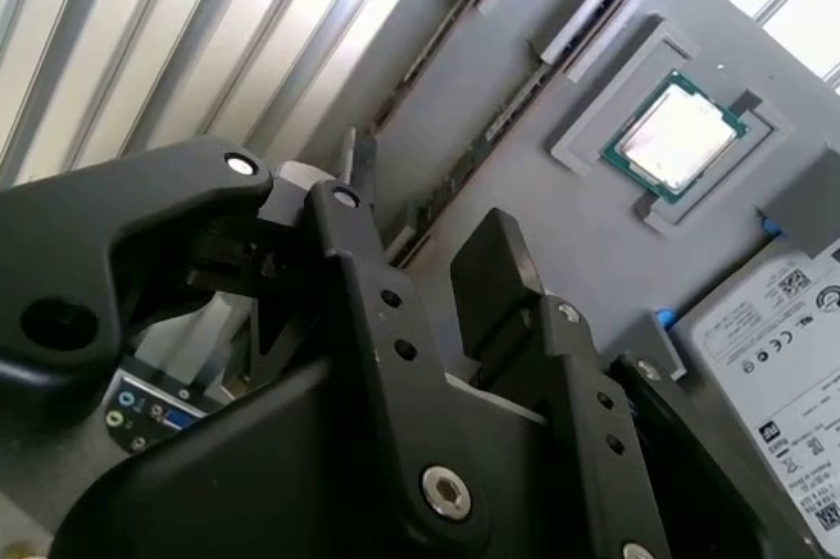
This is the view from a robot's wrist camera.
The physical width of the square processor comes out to 3.6 centimetres.
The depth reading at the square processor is 21.1 centimetres.
